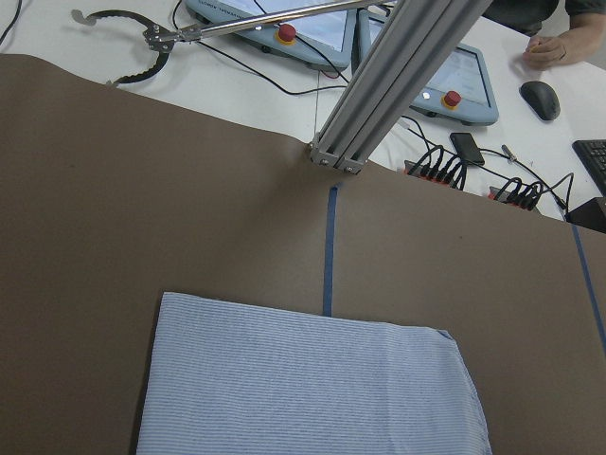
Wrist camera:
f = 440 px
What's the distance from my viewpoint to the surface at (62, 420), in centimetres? The image puts the surface at (62, 420) at a depth of 33.7 centimetres.
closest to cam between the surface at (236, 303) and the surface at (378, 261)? When the surface at (236, 303) and the surface at (378, 261) are compared by distance to the camera, the closer is the surface at (236, 303).
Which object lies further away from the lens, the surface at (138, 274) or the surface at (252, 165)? Between the surface at (138, 274) and the surface at (252, 165), the object deeper in the scene is the surface at (252, 165).
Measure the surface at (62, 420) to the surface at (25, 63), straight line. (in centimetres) From the surface at (62, 420) to the surface at (25, 63) it is 37.0 centimetres.
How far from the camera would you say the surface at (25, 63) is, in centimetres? The surface at (25, 63) sits 47.2 centimetres from the camera.
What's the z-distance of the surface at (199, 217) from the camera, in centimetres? The estimated depth of the surface at (199, 217) from the camera is 45.8 centimetres.
